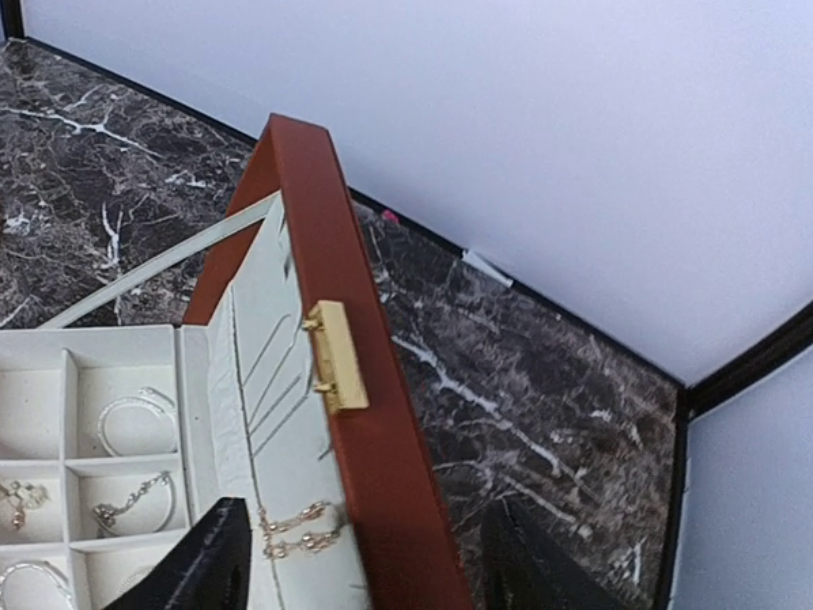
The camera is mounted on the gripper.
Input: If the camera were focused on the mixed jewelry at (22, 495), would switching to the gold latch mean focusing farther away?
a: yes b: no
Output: b
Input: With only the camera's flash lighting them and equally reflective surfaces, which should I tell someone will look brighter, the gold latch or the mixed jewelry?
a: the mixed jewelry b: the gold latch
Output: b
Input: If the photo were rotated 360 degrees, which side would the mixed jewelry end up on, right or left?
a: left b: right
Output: a
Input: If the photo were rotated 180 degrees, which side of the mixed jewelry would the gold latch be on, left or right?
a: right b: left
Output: b
